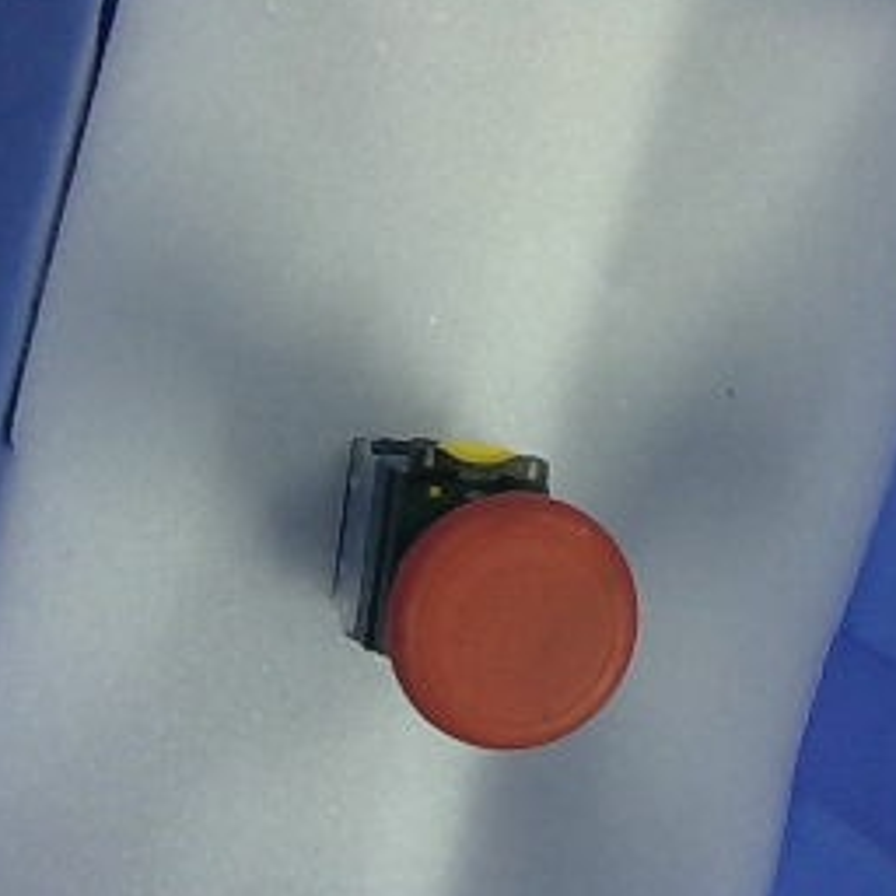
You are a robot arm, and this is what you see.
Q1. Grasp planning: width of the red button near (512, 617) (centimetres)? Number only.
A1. 4

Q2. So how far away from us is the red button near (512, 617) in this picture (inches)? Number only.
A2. 9

